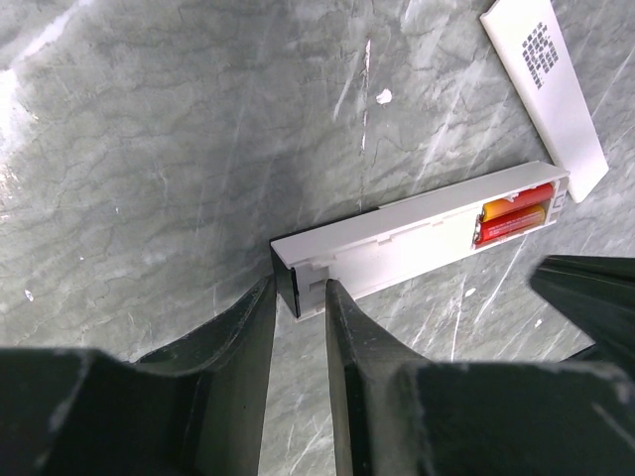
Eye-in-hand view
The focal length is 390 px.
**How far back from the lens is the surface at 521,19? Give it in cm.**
about 15.8 centimetres

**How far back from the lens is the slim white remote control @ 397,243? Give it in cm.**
about 15.5 centimetres

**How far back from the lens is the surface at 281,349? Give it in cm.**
about 18.8 centimetres

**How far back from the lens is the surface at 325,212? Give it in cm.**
about 16.2 centimetres

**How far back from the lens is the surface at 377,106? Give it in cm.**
about 15.0 centimetres

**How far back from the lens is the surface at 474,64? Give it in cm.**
about 16.2 centimetres

